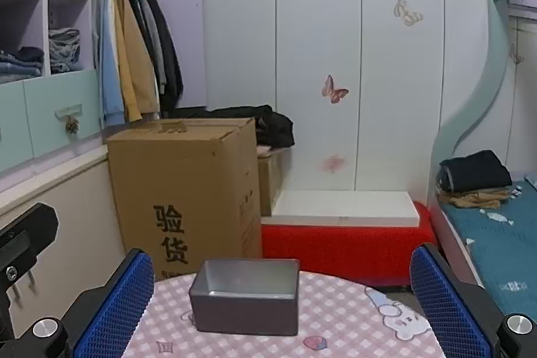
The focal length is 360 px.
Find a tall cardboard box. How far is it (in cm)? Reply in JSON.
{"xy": [182, 177], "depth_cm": 108.7}
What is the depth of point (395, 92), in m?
1.61
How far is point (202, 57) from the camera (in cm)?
165.4
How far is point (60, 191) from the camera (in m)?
0.92
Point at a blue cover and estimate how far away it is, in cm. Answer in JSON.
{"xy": [522, 238], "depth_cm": 111.2}
